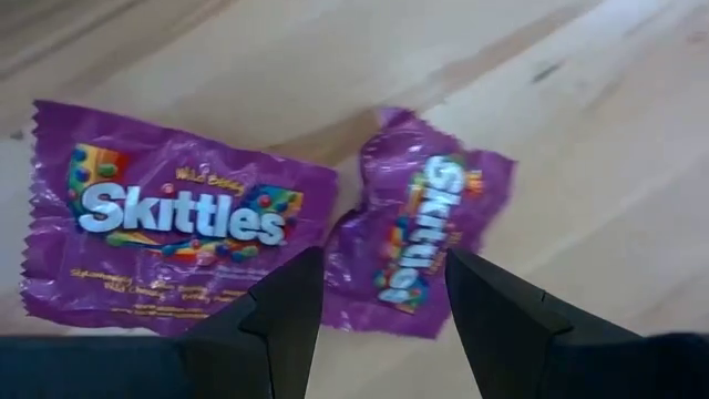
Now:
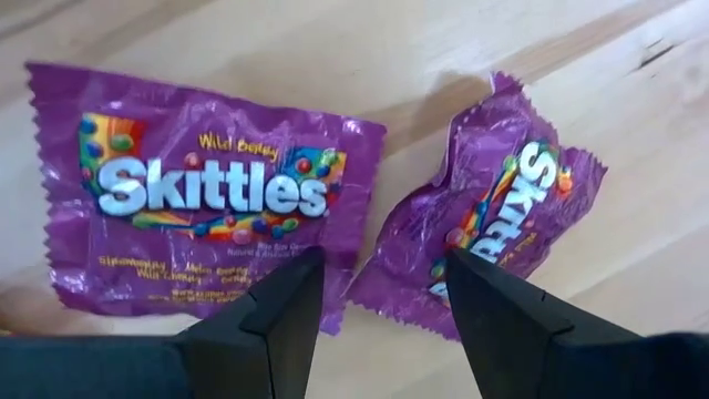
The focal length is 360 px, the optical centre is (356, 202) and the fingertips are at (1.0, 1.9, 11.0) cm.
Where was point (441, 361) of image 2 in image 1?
[398, 362]
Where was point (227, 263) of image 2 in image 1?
[189, 281]
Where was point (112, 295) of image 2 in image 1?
[77, 305]
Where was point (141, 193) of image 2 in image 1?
[118, 214]
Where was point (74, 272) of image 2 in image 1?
[45, 281]
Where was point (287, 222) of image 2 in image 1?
[247, 248]
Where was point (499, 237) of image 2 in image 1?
[426, 242]
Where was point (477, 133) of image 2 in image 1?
[383, 157]
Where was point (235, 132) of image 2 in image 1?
[208, 168]
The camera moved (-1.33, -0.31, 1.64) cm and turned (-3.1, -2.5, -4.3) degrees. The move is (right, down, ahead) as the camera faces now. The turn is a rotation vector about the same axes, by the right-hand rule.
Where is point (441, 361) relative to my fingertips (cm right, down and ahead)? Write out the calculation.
In image 1: (398, 362)
Lens distortion: small
With the camera's turn undone = (398, 362) rotated by (3.1, 2.5, 4.3) degrees = (402, 343)
Disparity in x = 402 - 441 = -39 px
Pixels from centre = 402 - 356 = 46 px
Depth = (focal length * move right - pixels from centre * move ahead) / disparity = (360 * (-1.33) - 46 * 1.64) / (-39) = (-478.8 - 75.44) / (-39) = -554.24 / (-39) = 14.2 cm
Right of the camera = (x - centre x) * depth / focal length = (441 - 356) * 14.2 / 360 = 3.4 cm
Down from the camera = (y - centre y) * depth / focal length = (361 - 202) * 14.2 / 360 = 6.3 cm
From the fingertips = (right, down, depth) - fingertips = (3.4, 6.3, 14.2) - (1.0, 1.9, 11.0) = (2.4, 4.4, 3.2) cm
Between the fingers? no
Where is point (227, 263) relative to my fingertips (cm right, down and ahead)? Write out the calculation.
In image 1: (189, 281)
Lens distortion: small
With the camera's turn undone = (189, 281) rotated by (3.1, 2.5, 4.3) degrees = (205, 248)
Disparity in x = 205 - 227 = -22 px
Pixels from centre = 205 - 356 = -151 px
Depth = (focal length * move right - pixels from centre * move ahead) / disparity = (360 * (-1.33) - (-151) * 1.64) / (-22) = (-478.8 - (-247.64)) / (-22) = -231.16 / (-22) = 10.5 cm
Right of the camera = (x - centre x) * depth / focal length = (227 - 356) * 10.5 / 360 = -3.8 cm
Down from the camera = (y - centre y) * depth / focal length = (263 - 202) * 10.5 / 360 = 1.8 cm
From the fingertips = (right, down, depth) - fingertips = (-3.8, 1.8, 10.5) - (1.0, 1.9, 11.0) = (-4.8, -0.1, -0.5) cm
Between the fingers? maybe
